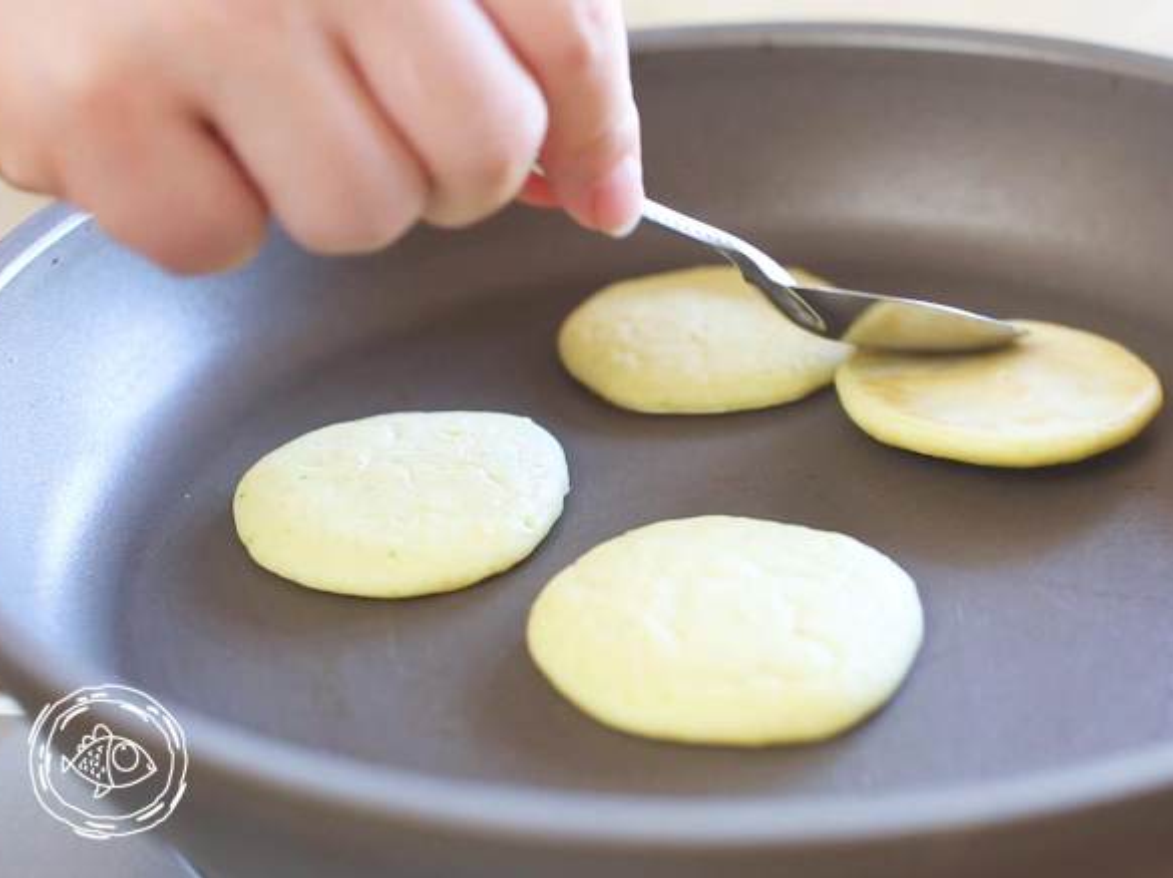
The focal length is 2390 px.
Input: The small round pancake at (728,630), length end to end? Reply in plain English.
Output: close to 2.4 in
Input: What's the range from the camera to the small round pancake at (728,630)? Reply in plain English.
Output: Estimated at 14.8 in.
